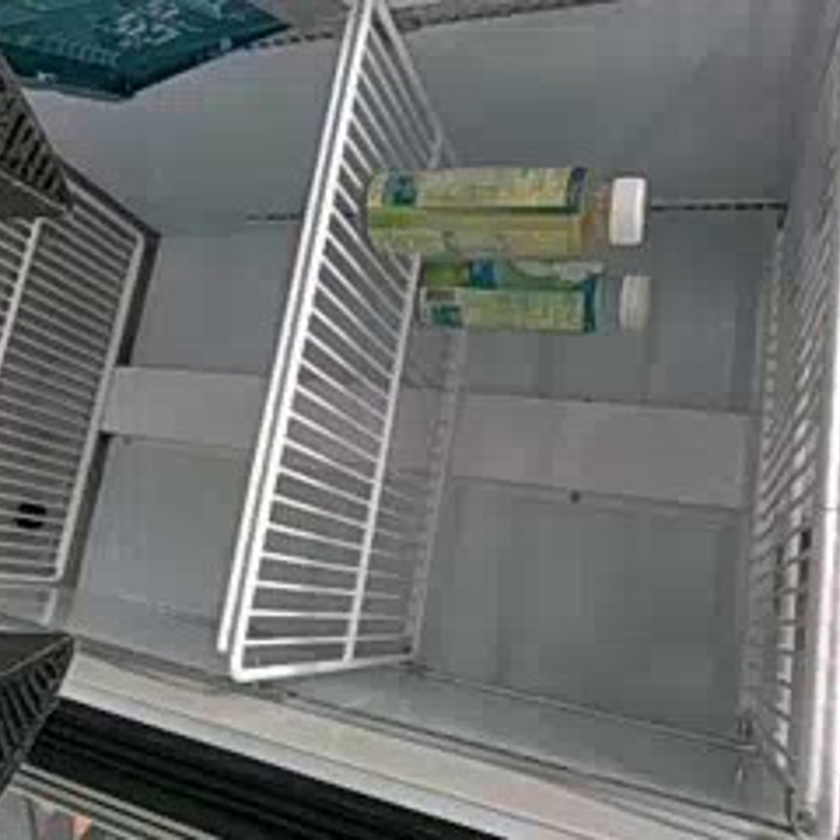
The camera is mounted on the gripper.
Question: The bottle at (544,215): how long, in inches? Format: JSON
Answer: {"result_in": 6.9}

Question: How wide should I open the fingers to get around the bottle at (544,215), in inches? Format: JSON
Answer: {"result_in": 2.1}

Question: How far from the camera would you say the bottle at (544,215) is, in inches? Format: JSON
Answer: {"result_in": 18.3}

